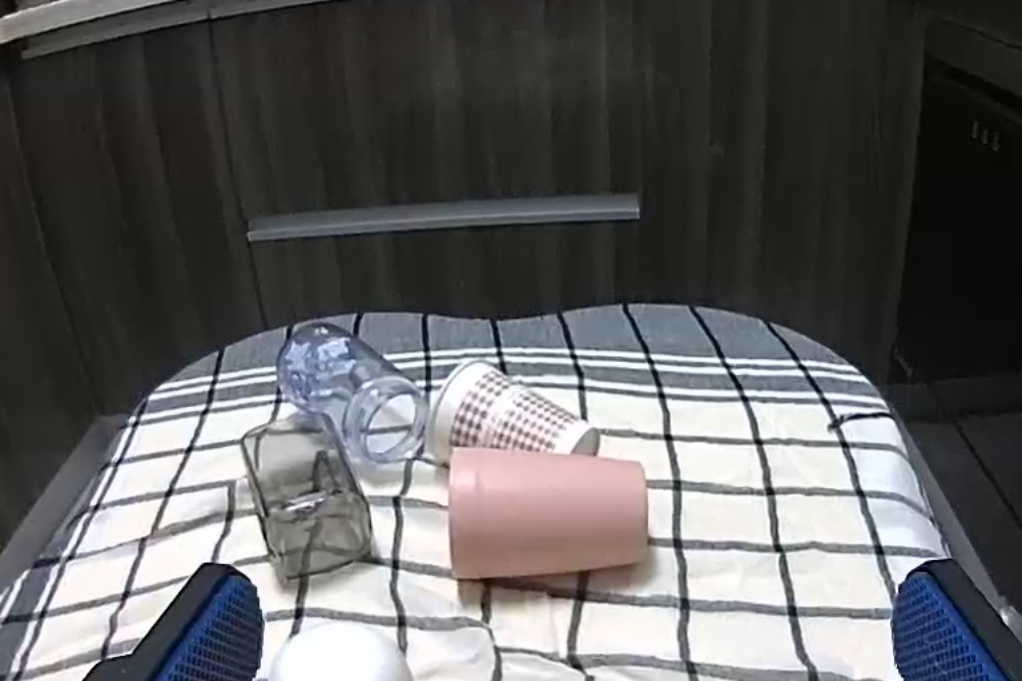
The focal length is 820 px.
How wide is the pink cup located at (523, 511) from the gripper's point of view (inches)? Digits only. 2.6
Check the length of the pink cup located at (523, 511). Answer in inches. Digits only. 4.1
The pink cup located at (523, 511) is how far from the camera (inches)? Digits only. 16.5
